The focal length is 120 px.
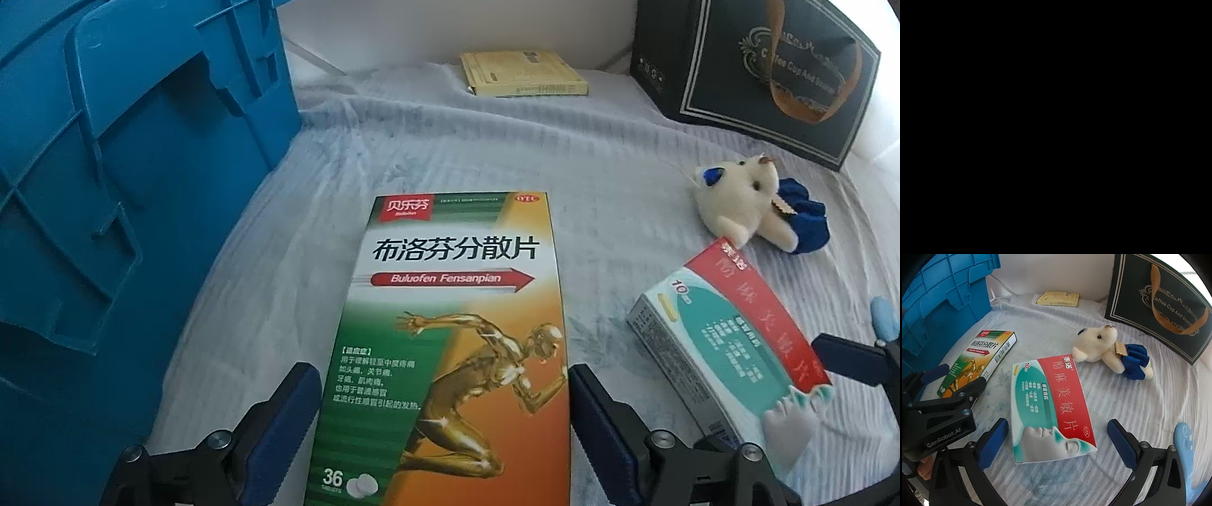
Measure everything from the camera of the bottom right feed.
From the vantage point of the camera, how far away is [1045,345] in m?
0.166

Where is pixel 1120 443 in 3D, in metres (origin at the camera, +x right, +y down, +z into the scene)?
(0.051, 0.047, 0.077)

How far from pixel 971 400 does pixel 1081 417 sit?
105 mm

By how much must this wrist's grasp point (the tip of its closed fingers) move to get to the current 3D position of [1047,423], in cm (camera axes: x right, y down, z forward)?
(-0.8, -0.5, -3.4)

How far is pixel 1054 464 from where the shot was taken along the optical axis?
9.3 centimetres

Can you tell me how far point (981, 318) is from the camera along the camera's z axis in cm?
24.4

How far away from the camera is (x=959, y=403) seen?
0.076 meters

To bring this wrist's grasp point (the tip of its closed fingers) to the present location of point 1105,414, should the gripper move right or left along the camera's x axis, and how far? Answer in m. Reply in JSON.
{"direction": "right", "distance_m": 0.051}

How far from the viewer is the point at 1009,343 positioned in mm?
156

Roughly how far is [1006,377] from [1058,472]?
0.123 metres

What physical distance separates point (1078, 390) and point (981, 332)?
193 millimetres

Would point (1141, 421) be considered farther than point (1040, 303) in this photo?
No

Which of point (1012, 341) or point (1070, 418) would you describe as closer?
point (1070, 418)

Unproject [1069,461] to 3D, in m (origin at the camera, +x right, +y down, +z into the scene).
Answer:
(0.012, 0.071, 0.094)

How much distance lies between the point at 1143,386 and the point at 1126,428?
6.4 cm

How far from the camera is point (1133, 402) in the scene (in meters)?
0.118

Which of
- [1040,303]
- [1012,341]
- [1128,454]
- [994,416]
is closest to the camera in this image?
[1128,454]

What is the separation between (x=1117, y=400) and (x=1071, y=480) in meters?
0.098

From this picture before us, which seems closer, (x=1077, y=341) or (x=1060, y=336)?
(x=1077, y=341)

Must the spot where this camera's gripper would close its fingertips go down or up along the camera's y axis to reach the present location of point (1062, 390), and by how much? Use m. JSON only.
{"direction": "up", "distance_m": 0.031}

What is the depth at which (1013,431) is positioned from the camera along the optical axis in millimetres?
92

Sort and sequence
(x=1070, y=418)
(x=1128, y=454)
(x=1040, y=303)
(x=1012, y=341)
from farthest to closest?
(x=1040, y=303) → (x=1012, y=341) → (x=1070, y=418) → (x=1128, y=454)

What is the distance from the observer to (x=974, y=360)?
0.135 metres

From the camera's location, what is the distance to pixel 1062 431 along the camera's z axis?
3.58 inches

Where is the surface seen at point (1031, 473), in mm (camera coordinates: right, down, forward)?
(-23, 84, 89)

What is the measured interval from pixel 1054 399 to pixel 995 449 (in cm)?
6.8

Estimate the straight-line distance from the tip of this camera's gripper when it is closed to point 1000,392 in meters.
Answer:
0.075
